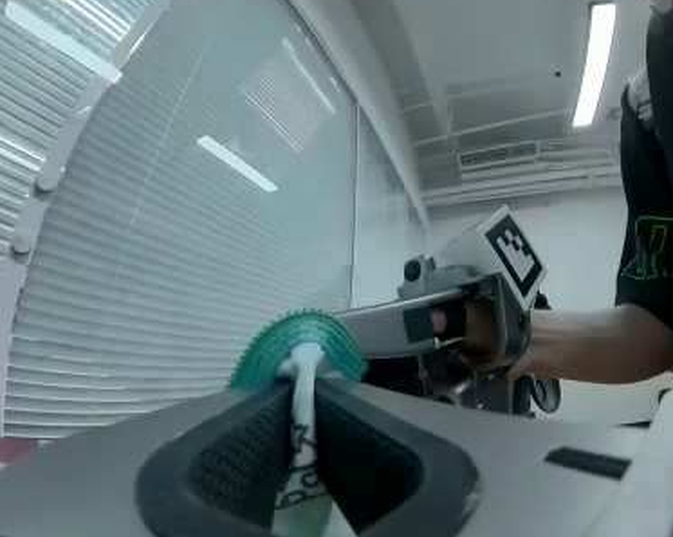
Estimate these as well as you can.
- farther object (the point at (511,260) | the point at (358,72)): the point at (358,72)
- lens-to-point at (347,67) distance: 132 centimeters
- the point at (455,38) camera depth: 179 centimeters
